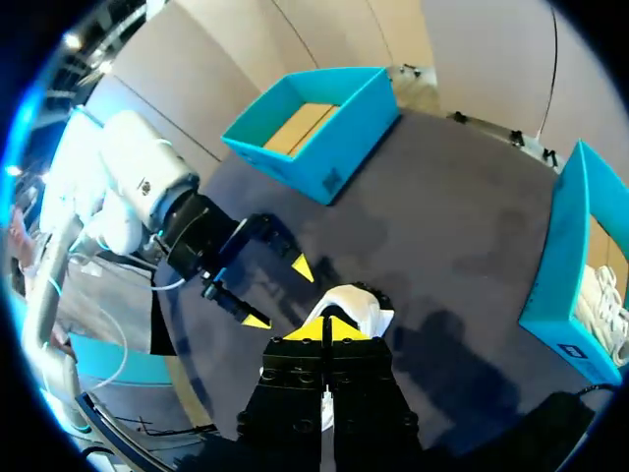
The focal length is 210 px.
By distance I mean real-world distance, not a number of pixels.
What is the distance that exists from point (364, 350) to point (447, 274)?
25.6cm

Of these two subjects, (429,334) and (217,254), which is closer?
(217,254)

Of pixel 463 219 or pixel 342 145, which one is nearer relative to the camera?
pixel 463 219

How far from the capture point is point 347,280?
0.342 m

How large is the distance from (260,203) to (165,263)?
565 mm

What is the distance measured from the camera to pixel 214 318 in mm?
440

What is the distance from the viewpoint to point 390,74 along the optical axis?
1735mm

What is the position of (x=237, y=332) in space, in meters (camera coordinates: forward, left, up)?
(0.396, 0.202, -0.201)

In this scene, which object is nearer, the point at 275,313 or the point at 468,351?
the point at 468,351

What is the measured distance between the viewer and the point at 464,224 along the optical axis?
0.946 feet

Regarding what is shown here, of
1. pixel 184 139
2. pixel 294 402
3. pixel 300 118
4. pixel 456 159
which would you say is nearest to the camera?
pixel 294 402

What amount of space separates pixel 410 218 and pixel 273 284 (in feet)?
0.940

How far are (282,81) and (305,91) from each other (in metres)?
0.084

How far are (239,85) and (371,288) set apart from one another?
161.6cm

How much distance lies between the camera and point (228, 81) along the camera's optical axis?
102.6cm

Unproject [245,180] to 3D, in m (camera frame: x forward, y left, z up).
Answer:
(0.579, 0.254, 0.188)

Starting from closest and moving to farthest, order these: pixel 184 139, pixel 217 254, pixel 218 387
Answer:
pixel 217 254
pixel 218 387
pixel 184 139

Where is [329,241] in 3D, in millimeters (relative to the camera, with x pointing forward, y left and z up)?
(382, -2, 1)

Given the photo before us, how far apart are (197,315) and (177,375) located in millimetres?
2022

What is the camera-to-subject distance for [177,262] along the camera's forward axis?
0.148m

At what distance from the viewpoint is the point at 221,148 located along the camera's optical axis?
1514 millimetres

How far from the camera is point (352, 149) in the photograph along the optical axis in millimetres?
371

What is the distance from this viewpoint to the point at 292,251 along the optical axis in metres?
0.247
